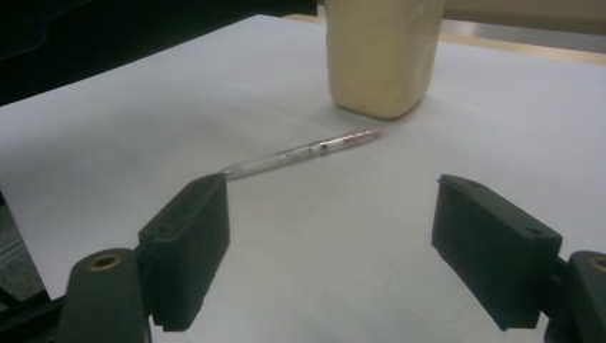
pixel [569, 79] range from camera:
32.2 cm.
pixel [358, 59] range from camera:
26.6 cm.
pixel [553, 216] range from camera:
19.5 cm.
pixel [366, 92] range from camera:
28.1 cm.
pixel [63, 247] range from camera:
21.7 cm.
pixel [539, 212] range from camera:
19.9 cm.
